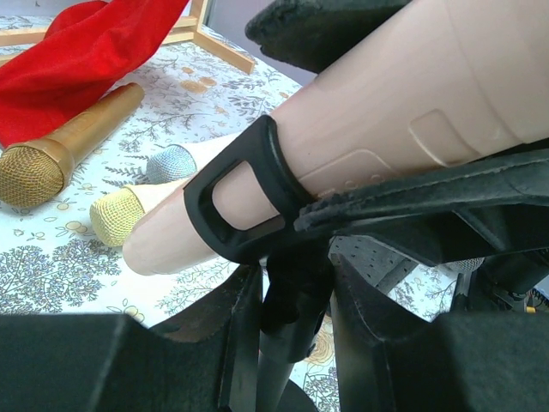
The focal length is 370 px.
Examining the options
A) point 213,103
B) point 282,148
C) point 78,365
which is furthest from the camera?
point 213,103

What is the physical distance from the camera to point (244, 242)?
104 millimetres

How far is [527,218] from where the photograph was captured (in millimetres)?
103

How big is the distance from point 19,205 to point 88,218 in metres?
0.05

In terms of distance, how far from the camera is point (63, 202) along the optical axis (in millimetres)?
336

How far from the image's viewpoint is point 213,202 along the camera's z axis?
10.8 centimetres

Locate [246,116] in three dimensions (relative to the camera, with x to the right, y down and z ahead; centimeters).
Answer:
(-4.1, -13.7, 57.2)

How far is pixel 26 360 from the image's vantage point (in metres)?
0.03

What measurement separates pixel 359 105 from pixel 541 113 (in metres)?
0.03

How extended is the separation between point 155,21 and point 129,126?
4.89 inches

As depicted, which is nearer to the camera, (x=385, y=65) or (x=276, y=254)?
(x=385, y=65)

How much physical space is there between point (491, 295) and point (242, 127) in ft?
1.31

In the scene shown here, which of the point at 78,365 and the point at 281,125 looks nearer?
the point at 78,365

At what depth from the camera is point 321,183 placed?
3.53 inches

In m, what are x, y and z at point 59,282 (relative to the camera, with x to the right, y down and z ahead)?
(-0.156, 0.056, 0.280)

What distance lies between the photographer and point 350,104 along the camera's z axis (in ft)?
0.25

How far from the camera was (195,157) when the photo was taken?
0.37m
